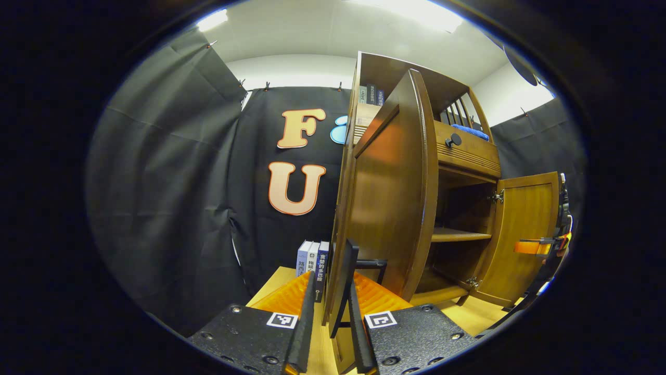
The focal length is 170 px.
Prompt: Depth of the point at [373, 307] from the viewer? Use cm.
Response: around 7.9 cm

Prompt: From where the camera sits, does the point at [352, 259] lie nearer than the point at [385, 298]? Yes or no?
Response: no

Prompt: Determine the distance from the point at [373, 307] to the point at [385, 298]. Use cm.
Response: around 1.3 cm

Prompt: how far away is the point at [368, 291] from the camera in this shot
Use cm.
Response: around 9.8 cm

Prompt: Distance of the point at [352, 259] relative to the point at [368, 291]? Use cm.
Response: around 3.2 cm

